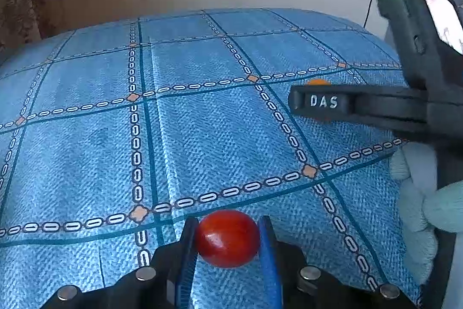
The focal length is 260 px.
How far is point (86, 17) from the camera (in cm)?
86.0
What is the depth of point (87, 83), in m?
0.25
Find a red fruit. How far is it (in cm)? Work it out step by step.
Position in the image: (227, 236)
Endpoints: (227, 209), (227, 267)
Size in pixels = 267 - 209 = 58 px
Actual size ~ 2.6 cm
Depth = focal length * actual size / size in pixels = 260 * 2.6 / 58 = 11.7 cm
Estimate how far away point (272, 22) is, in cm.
40.5
